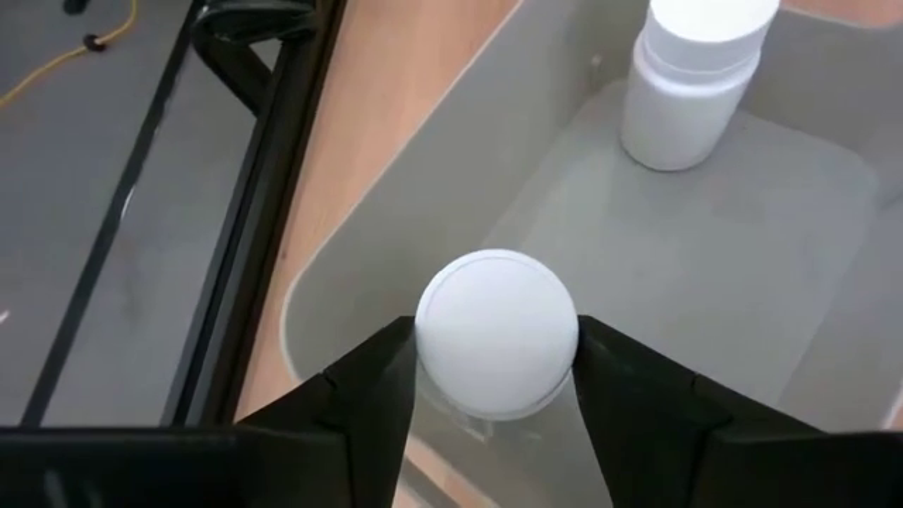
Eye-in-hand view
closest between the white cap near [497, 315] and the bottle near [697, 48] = the white cap
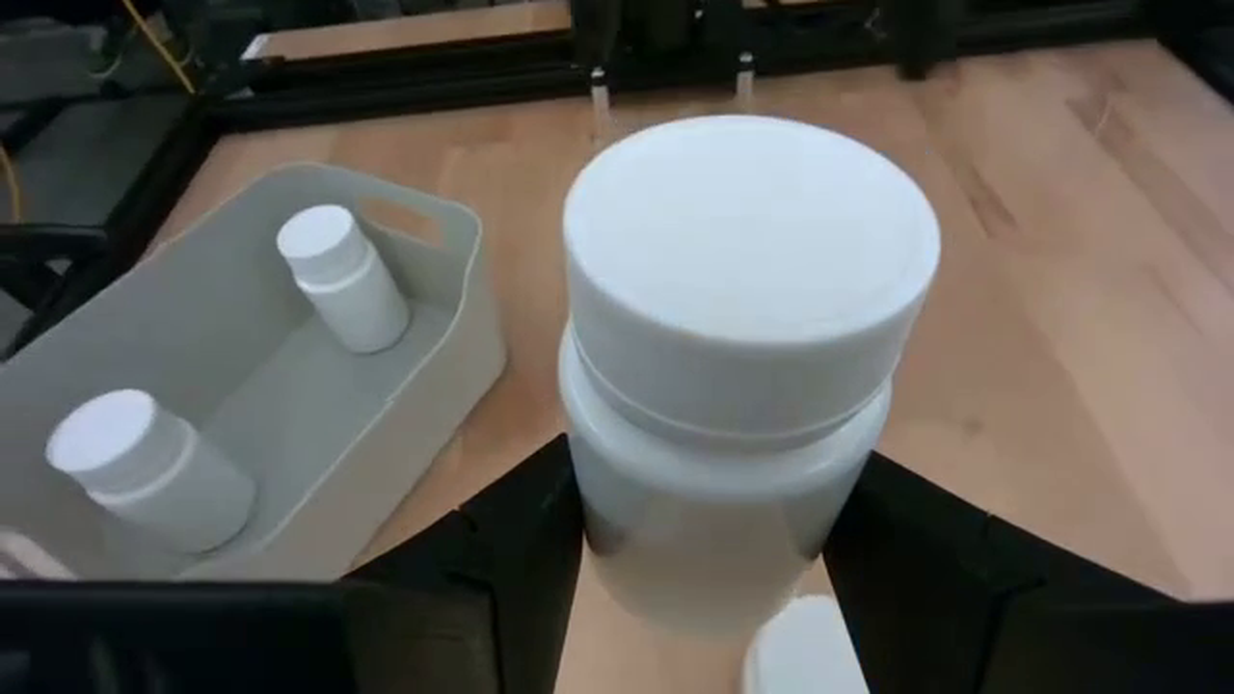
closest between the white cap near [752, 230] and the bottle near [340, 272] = the white cap
